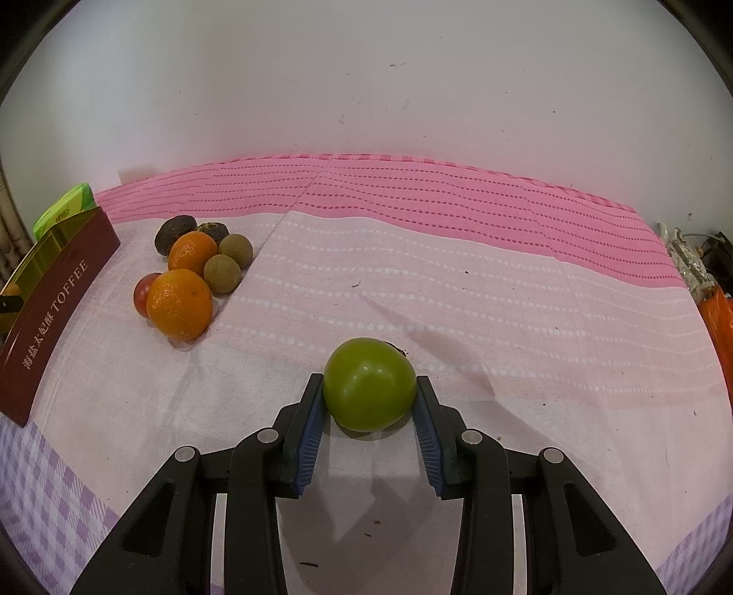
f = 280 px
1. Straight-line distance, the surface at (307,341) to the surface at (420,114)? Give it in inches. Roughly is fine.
11 in
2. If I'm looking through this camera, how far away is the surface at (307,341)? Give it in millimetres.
146 mm
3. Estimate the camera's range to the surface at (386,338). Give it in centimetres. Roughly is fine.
15 cm
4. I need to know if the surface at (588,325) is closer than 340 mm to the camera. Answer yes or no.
yes
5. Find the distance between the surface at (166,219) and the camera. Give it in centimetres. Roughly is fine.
24 cm
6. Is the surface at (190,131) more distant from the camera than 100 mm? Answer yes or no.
yes
